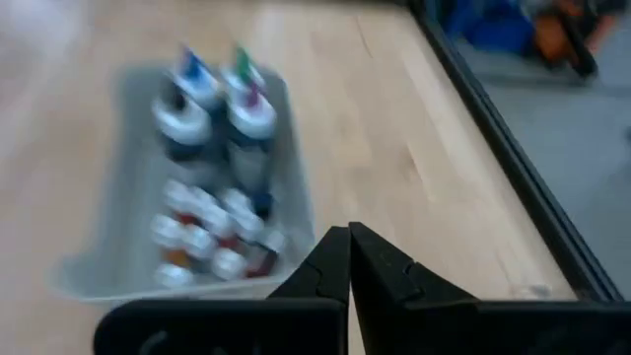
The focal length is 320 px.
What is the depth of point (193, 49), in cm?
42.1
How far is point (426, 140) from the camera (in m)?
0.386
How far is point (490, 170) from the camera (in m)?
0.373
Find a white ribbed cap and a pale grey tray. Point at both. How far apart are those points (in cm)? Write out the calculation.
White ribbed cap: at (200, 243), depth ≈ 22.1 cm
Pale grey tray: at (105, 274), depth ≈ 22.1 cm
Difference in the image plane ≈ 7.1 cm
Depth difference = 22.1 - 22.1 = 0.0 cm
Total distance = √(difference in the image plane² + depth difference²) = √(7.1² + 0.0²) = 7.1 cm
